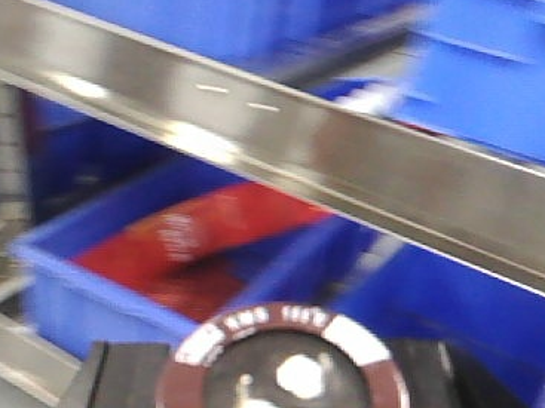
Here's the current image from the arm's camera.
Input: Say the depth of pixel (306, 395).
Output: 8.8 centimetres
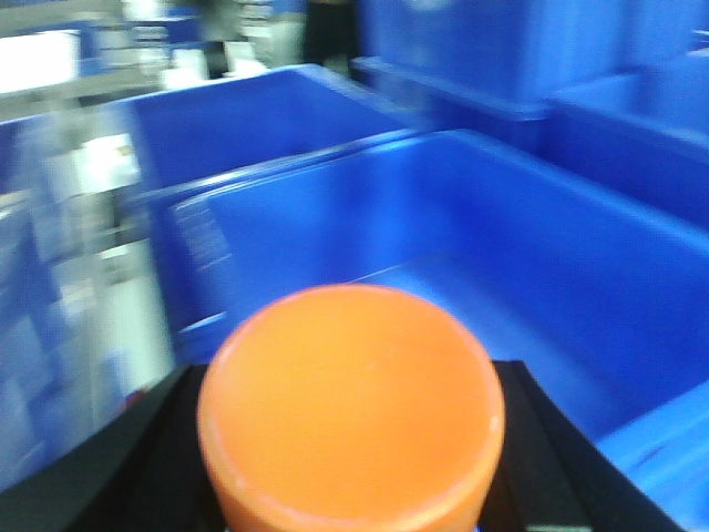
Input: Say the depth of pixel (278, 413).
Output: 8.1 centimetres
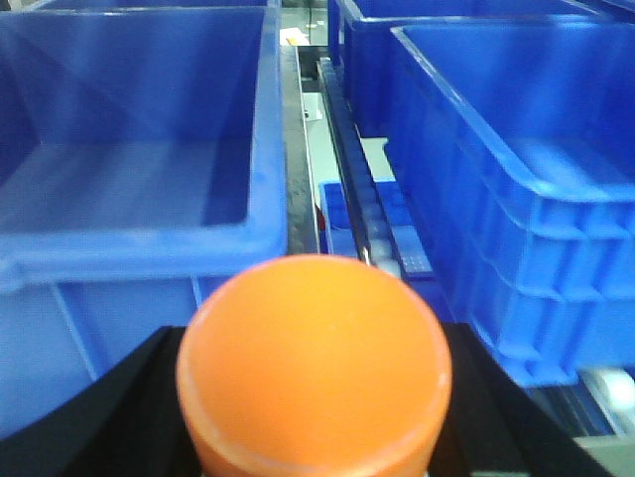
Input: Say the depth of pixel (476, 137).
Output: 32.8 centimetres
